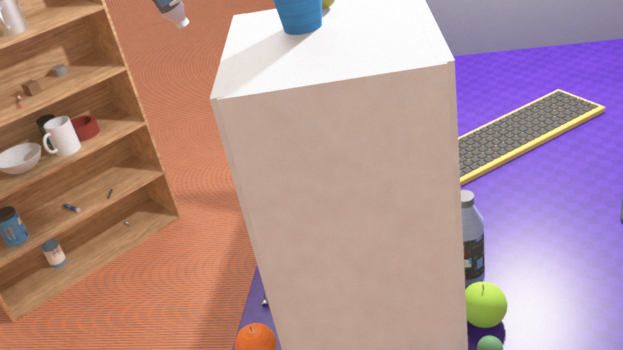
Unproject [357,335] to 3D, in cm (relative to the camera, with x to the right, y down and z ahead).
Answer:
(6.3, 22.3, 86.7)

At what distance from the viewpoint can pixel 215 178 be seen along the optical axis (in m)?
2.60

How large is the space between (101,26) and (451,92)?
164.8cm

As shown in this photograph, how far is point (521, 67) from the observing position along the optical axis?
5.353 ft

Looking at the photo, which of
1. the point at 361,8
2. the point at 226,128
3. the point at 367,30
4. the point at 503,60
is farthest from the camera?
the point at 503,60

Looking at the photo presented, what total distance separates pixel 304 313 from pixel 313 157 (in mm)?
248

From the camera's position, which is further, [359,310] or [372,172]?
[359,310]

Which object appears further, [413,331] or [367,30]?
[413,331]

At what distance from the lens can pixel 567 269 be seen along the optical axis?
39.90 inches

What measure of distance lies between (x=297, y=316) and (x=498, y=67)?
1070 millimetres

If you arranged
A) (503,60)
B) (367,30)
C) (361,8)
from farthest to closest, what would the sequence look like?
(503,60), (361,8), (367,30)

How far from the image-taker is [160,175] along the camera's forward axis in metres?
2.28

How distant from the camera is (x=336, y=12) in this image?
831 mm

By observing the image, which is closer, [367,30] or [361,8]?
[367,30]

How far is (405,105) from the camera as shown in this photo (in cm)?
67.2

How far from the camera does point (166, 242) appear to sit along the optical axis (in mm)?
2289

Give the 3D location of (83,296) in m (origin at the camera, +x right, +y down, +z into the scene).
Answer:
(-0.773, 0.411, 2.117)

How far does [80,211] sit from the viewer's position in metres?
2.15

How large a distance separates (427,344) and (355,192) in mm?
285

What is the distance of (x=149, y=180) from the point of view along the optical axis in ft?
7.39

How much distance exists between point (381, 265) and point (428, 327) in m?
0.13

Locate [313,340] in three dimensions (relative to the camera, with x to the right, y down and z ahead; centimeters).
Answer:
(0.2, 23.1, 87.2)

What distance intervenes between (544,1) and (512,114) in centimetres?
42.7
